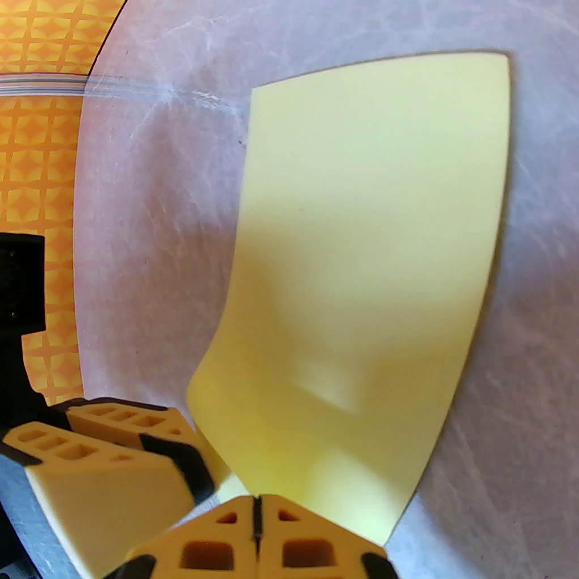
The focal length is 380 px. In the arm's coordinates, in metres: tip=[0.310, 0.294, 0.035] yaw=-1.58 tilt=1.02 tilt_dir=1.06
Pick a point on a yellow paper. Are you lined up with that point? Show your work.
Yellow paper: at (326, 379)
Where the gripper would land if lowered straight down: (343, 464)
Gap right in the image ≈ -0.009 m
Gap up in the image ≈ 0.027 m
Image right, in the arm's axes = (cos(yaw), sin(yaw)) = (cos(-1.58), sin(-1.58)) = (-0.009, -1.000)
Image up, in the arm's axes = (-sin(yaw), cos(yaw)) = (1.000, -0.009)
Move = gap right · image right + gap up · image up = -0.009 · (-0.009, -1.000) + 0.027 · (1.000, -0.009) = (0.027, 0.009) m
Target = tip + move = (0.310, 0.294) + (0.027, 0.009) = (0.337, 0.303) m
Length of the move = √(0.027² + 0.009²) = 0.028 m
Lined up (within 0.02 m)? 0.028 ≥ 0.02, so no
